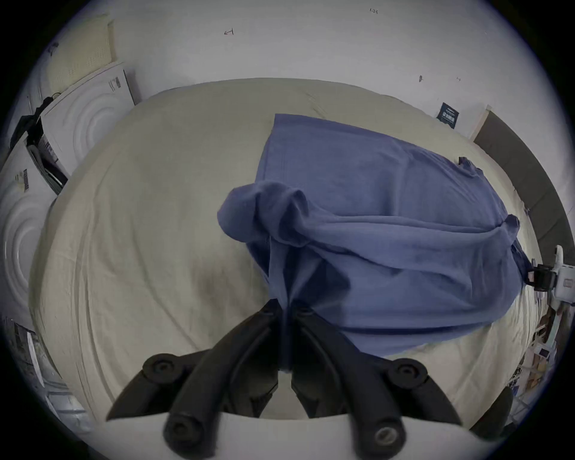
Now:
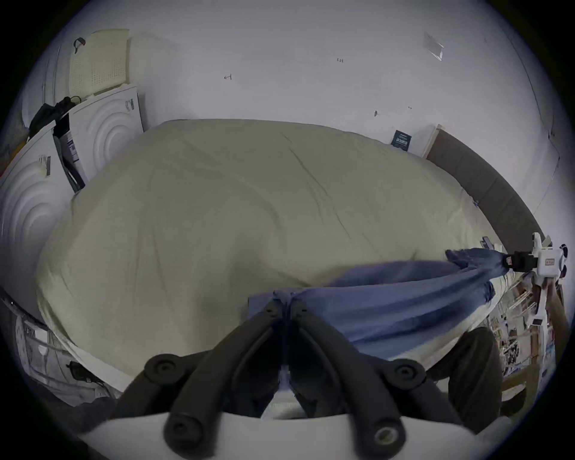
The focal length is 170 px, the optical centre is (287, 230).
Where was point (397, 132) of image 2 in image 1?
[444, 105]
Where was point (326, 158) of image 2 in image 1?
[372, 126]
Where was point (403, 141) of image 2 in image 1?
[450, 117]
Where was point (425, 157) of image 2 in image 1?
[473, 140]
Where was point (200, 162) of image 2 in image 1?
[163, 141]
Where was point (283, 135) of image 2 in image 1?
[303, 92]
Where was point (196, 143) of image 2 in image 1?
[175, 112]
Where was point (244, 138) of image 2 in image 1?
[243, 97]
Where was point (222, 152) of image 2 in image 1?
[201, 121]
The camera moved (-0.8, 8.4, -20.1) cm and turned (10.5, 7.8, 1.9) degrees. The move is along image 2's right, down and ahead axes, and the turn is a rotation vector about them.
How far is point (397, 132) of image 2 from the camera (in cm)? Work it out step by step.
Match in image 1: (444, 105)
Lens distortion: too large to triangulate
Depth by eye ≈ 97.8 cm
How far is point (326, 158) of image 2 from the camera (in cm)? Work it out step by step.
Match in image 1: (372, 126)
Lens distortion: too large to triangulate
Depth by eye ≈ 53.0 cm
